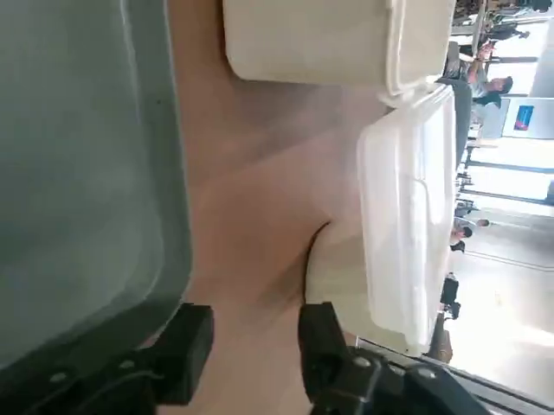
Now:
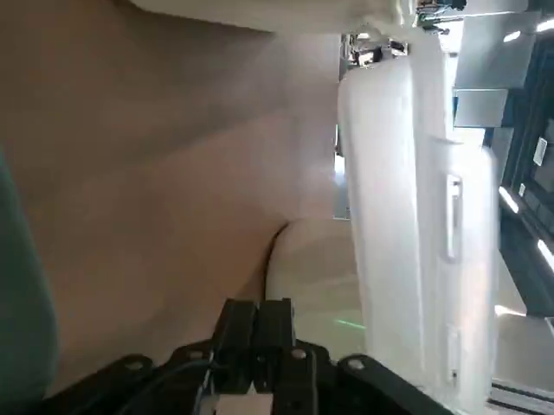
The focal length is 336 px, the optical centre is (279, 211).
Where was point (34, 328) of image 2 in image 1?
[184, 258]
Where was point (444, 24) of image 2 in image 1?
[524, 27]
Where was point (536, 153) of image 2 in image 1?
out of view
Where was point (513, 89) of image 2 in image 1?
out of view
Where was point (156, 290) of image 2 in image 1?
[234, 255]
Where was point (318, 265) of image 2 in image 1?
[351, 257]
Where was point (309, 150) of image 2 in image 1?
[354, 161]
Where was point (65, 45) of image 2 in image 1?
[208, 104]
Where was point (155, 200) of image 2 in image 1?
[240, 194]
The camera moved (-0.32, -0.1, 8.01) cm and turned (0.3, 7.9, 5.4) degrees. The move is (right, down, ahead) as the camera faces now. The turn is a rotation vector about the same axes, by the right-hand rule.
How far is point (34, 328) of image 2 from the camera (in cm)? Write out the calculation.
Match in image 1: (184, 258)
Lens distortion: small
With the camera's turn undone = (184, 258) rotated by (-0.3, -7.9, -5.4) degrees = (137, 274)
Parallax in x = 137 - 34 = 103 px
Pixels from centre = 137 - 279 = -142 px
Depth = (focal length * move right - pixels from centre * move ahead) / parallax = (336 * (-0.32) - (-142) * 8.01) / 103 = (-107.52 - (-1137.42)) / 103 = 1029.9 / 103 = 10.0 cm
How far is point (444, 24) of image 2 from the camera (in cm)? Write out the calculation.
Match in image 1: (524, 27)
Lens distortion: small
With the camera's turn undone = (524, 27) rotated by (-0.3, -7.9, -5.4) degrees = (443, 26)
Parallax in y = 26 - 24 = 2 px, too small to triangulate
Estimated depth: about 599.1 cm
